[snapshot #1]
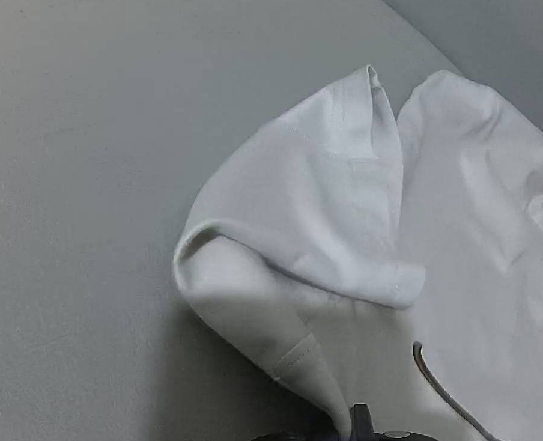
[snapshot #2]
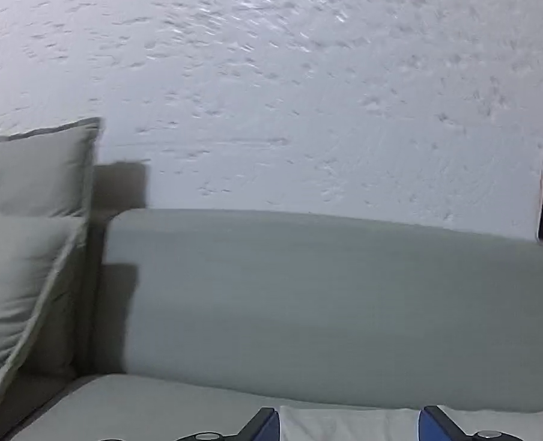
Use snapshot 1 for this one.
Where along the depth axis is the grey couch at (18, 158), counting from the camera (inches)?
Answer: 5.8 inches.
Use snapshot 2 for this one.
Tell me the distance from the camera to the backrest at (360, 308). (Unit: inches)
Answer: 24.0 inches.
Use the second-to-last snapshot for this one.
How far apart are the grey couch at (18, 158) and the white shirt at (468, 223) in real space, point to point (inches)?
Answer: 11.1 inches.
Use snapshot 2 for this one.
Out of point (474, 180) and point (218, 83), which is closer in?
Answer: Point (474, 180).
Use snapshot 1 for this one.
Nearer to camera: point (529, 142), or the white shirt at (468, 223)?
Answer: The white shirt at (468, 223).
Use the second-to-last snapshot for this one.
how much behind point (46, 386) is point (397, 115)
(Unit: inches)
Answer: 7.9 inches.
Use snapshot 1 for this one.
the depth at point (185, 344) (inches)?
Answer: 5.9 inches.
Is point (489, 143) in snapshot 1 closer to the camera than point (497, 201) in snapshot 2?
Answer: Yep.
